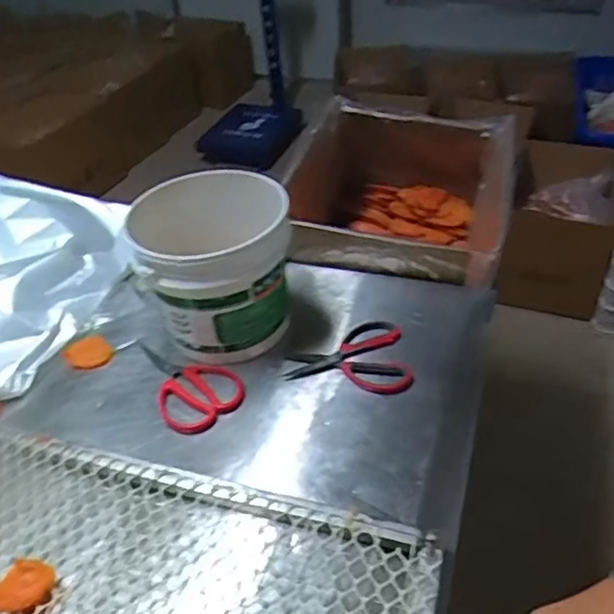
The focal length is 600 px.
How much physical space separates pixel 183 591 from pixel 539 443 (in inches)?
43.10

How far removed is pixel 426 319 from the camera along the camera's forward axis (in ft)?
2.568

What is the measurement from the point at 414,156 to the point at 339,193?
0.200 metres

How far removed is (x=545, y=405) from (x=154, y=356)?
1.035 m

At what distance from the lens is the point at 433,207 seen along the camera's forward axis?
3.705 feet

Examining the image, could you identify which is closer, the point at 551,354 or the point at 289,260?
the point at 289,260

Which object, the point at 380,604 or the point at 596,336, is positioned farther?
the point at 596,336

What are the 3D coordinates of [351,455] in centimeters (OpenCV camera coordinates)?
(4.7, 15.9, 64.4)

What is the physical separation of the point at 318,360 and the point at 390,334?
0.098 metres

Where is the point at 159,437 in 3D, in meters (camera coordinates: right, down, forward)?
(-0.168, 0.148, 0.685)

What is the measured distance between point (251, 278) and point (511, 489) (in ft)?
3.368

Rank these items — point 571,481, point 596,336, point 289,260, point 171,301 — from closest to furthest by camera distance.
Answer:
point 171,301 < point 289,260 < point 571,481 < point 596,336

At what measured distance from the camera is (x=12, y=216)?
899mm

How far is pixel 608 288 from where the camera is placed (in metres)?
1.475

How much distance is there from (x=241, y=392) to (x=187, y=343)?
0.099m

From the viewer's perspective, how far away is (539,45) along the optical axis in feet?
6.689

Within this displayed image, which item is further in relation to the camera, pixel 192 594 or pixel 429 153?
pixel 429 153

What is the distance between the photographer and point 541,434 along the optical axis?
142.2 cm

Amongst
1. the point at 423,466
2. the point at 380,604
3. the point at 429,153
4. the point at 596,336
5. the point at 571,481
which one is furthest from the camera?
the point at 596,336

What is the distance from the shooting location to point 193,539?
22.76 inches

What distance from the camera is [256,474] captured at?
63.3 cm

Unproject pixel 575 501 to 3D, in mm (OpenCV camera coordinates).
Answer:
(615, 446, 1380)

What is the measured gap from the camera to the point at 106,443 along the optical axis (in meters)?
0.678
